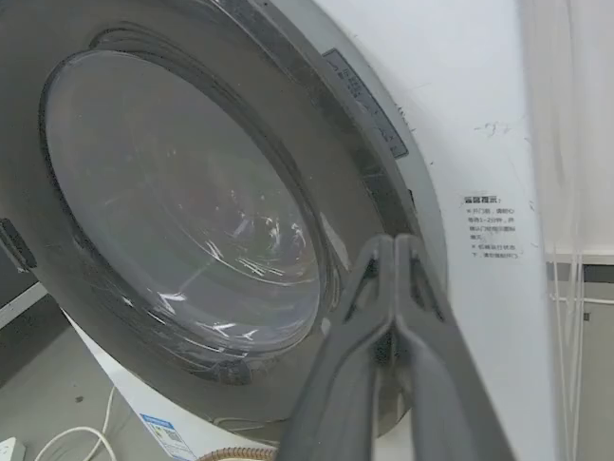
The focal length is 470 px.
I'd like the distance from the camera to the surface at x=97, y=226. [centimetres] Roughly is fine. 53 centimetres
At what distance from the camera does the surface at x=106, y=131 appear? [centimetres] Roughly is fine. 46 centimetres
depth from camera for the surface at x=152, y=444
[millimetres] 875 millimetres
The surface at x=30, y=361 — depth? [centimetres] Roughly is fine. 129 centimetres
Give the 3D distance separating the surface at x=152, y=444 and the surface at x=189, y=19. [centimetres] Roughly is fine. 81 centimetres
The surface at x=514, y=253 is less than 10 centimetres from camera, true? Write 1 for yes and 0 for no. 0
